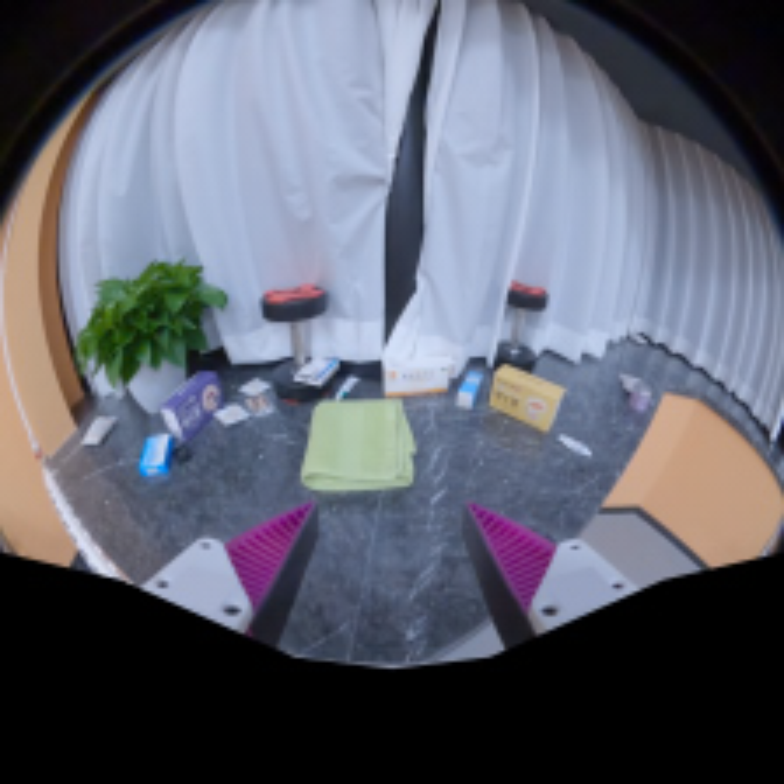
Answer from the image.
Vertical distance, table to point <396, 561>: 0 in
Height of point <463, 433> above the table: 0 in
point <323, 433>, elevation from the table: 2 in
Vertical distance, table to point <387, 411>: 3 in
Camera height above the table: 17 in
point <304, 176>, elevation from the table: 21 in
